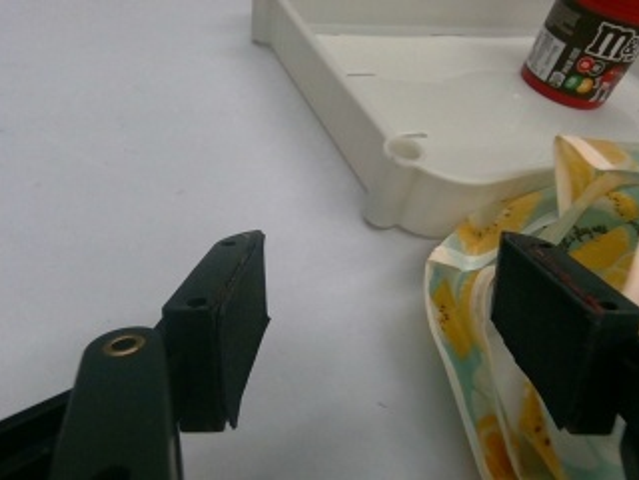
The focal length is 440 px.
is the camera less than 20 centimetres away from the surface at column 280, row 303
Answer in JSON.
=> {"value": true}
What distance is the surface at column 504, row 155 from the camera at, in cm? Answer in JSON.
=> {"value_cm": 24}
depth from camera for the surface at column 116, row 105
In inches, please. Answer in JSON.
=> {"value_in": 8}
